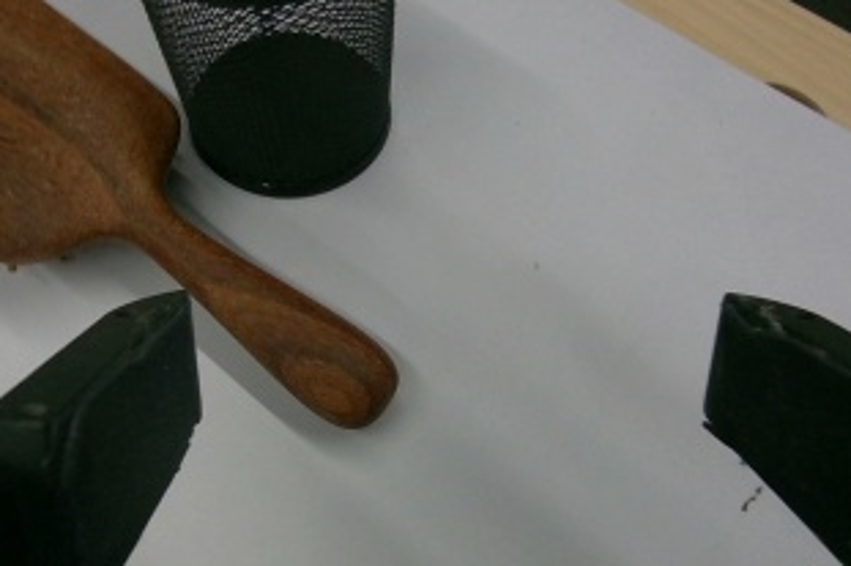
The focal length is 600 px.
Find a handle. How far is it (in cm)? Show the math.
Position in the image: (332, 367)
Edges: (145, 217), (384, 409)
Size in the image = √((384 - 145)² + (409 - 217)²) = 307 px
True size ≈ 9.8 cm
Depth = focal length × true size / size in the image = 600 × 9.8 / 307 = 19.2 cm
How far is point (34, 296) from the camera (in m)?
0.211
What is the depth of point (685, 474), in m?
0.198
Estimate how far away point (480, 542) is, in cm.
18.6
